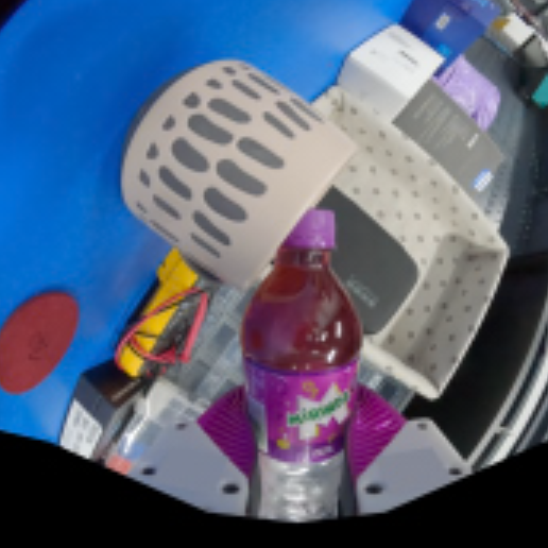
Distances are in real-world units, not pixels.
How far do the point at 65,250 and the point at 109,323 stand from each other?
0.132 m

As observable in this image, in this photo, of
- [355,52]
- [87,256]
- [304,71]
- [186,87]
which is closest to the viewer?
[186,87]

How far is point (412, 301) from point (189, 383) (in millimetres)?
330

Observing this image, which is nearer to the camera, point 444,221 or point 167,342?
point 167,342

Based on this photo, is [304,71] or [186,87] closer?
[186,87]

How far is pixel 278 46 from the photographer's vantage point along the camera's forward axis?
0.451 feet

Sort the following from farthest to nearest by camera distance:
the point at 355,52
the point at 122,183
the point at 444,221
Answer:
the point at 444,221
the point at 355,52
the point at 122,183

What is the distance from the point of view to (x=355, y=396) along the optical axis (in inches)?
4.40

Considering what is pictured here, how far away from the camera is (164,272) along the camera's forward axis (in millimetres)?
258

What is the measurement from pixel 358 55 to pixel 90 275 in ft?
1.130

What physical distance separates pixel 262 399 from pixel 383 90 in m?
0.333

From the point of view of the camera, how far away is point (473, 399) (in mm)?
299

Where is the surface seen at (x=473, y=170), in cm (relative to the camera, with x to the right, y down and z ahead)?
(31.7, -16.8, 34.1)

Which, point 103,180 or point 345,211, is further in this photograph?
point 345,211

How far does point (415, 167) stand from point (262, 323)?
32.3 centimetres

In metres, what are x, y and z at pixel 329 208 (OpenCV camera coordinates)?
(0.057, -0.068, 0.280)

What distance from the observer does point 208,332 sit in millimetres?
356

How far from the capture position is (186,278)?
254mm

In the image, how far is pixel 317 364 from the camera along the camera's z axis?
0.096 meters

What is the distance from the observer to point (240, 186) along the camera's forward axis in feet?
0.301

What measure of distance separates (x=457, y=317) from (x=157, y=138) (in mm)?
391

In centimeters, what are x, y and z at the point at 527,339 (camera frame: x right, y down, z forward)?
(35.5, 9.7, 26.0)

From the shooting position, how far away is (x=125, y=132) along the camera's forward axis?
10.0cm
